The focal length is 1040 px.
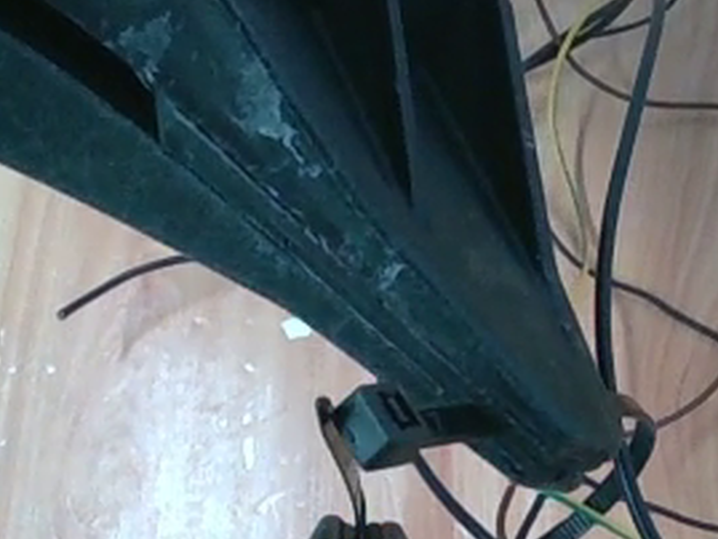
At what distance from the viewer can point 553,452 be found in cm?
12.3

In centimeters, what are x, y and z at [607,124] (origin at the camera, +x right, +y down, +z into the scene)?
(7.2, -4.1, 30.8)

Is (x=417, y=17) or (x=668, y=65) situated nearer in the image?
(x=417, y=17)

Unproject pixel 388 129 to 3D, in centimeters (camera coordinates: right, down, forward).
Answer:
(0.4, -1.8, 13.8)

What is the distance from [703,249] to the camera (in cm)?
28.2

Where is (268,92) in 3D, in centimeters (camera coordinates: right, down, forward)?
(-1.0, -2.0, 12.2)

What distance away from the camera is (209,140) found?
0.125 metres

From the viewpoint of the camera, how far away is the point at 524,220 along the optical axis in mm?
146

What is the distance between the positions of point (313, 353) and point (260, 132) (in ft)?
0.617

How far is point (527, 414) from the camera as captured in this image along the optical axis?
0.123 metres

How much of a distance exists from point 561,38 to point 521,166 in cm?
18.6

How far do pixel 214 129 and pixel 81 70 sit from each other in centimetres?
1.9

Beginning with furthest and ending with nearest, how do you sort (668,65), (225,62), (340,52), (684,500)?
(668,65) > (684,500) > (340,52) > (225,62)

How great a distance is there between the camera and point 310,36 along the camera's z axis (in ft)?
0.494

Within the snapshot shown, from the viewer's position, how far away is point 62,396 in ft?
1.078

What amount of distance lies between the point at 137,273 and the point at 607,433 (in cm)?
23.7

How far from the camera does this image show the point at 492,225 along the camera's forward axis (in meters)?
0.145

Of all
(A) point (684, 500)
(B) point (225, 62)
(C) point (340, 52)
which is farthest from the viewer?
(A) point (684, 500)

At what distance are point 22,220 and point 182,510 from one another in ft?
0.422

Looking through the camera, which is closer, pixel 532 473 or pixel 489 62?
pixel 532 473

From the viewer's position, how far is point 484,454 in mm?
129

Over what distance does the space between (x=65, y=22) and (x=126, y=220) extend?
0.080 feet

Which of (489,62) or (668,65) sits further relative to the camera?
(668,65)
